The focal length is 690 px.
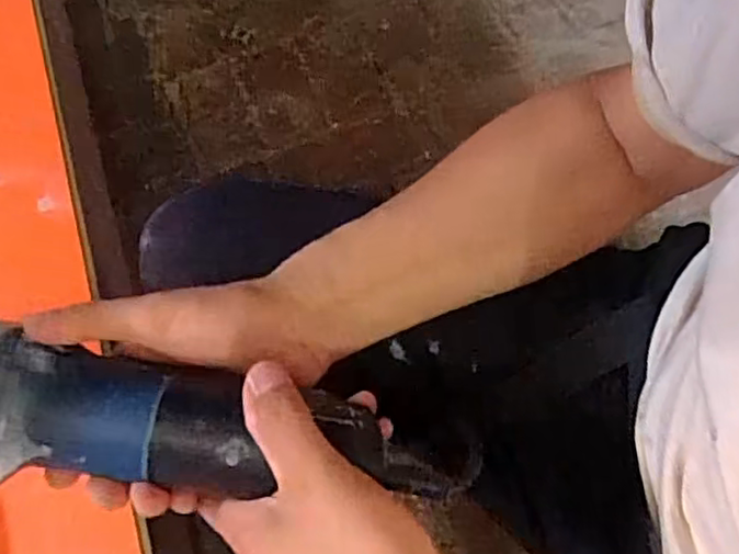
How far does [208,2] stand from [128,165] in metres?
0.440

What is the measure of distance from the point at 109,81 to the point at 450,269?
3.342 ft

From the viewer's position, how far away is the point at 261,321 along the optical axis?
374 millimetres

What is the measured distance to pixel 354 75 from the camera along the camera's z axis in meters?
1.338

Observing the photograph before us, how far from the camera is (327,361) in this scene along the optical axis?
0.404 m

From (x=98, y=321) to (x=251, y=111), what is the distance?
0.992 m

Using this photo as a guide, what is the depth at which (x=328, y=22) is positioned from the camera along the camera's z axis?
4.200 ft

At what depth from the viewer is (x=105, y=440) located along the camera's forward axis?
1.121 feet

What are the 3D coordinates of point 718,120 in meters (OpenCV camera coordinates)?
(0.160, -0.073, 0.318)

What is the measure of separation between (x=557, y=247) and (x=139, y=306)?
241mm

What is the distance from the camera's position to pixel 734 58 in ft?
0.934

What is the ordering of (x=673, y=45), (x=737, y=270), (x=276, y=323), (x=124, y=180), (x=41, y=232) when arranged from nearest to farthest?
(x=737, y=270)
(x=673, y=45)
(x=276, y=323)
(x=41, y=232)
(x=124, y=180)

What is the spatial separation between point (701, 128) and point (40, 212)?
1.678ft

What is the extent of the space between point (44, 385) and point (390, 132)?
0.914 metres

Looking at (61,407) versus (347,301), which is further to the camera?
(347,301)

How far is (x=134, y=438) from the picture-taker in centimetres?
34.3

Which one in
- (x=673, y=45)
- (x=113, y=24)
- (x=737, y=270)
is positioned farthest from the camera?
(x=113, y=24)

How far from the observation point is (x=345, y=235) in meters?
0.402

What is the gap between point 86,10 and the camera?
127.1 cm

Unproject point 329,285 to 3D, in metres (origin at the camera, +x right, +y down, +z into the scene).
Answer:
(-0.023, 0.004, 0.387)

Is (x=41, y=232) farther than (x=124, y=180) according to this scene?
No

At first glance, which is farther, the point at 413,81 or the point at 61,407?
the point at 413,81

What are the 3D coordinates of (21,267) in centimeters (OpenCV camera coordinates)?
(-28.5, -0.9, 56.3)
